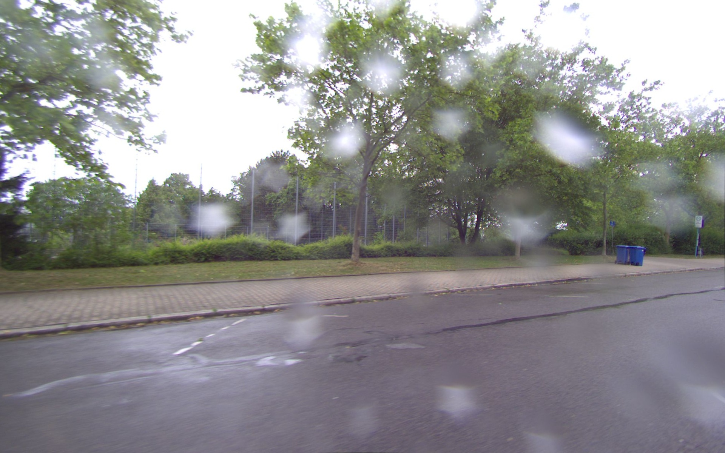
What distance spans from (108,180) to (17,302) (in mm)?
7077

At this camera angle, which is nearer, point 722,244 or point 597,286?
point 597,286

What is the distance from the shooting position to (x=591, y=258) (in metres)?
21.7

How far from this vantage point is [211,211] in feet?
143

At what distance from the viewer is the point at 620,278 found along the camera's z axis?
538 inches

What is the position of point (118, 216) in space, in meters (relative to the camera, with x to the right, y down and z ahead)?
(-8.92, -0.42, 13.43)

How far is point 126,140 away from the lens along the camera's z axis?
1274 centimetres

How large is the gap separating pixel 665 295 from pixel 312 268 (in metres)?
10.0

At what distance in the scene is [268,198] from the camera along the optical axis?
47.0 metres

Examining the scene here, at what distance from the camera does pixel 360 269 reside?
13.2m

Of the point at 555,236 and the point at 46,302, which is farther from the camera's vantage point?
the point at 555,236

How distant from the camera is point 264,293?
28.7 feet

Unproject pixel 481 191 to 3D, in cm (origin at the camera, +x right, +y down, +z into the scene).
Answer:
(640, -198, 2050)

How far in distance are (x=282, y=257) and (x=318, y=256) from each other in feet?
5.55

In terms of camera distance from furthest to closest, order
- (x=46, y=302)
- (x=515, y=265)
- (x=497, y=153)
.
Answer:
(x=497, y=153)
(x=515, y=265)
(x=46, y=302)

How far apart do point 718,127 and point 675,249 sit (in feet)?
35.0

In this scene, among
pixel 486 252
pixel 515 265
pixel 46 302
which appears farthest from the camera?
pixel 486 252

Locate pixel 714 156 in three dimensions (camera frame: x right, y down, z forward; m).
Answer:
(27.45, -5.47, 29.19)

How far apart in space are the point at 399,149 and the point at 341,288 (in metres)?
10.6

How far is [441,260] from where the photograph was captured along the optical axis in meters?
17.3

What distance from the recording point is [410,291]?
10.0 m

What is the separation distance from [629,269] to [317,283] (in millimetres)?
15043
